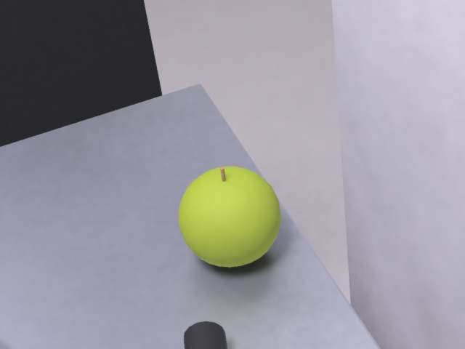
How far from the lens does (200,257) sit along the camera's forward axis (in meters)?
0.647

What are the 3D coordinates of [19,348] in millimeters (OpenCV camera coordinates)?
(-132, 107, 631)

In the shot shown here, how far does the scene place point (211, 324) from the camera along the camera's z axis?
0.596 m

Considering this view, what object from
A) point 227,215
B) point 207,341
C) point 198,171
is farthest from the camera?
point 198,171

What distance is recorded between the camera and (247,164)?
2.441ft

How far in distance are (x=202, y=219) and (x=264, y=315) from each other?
0.070 m

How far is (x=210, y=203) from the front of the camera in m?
0.629

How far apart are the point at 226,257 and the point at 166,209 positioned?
0.096 metres

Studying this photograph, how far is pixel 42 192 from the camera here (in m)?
0.747

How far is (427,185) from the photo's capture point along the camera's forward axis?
0.781 m

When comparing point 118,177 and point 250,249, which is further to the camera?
point 118,177

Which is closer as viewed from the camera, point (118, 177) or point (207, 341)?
point (207, 341)

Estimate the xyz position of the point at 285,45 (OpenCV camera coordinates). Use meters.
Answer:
(0.124, -0.301, 2.385)

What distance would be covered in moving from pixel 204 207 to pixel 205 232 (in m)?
0.015

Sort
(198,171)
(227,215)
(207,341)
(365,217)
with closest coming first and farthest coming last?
(207,341)
(227,215)
(198,171)
(365,217)

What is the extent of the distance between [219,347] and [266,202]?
101 mm

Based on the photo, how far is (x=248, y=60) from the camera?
2.353m

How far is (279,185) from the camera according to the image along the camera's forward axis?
200.1 centimetres

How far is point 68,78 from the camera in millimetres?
1026

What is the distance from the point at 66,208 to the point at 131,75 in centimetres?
34.5

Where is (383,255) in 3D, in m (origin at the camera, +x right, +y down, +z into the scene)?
(0.137, 0.073, 0.928)

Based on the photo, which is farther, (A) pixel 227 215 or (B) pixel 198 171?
(B) pixel 198 171

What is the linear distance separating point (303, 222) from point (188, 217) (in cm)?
128.7
